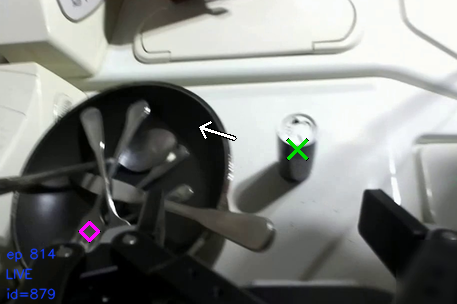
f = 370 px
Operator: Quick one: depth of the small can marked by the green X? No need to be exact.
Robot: 35 cm.
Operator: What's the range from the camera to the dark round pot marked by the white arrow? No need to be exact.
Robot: 33 cm.
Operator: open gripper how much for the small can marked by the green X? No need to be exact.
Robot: 3 cm.
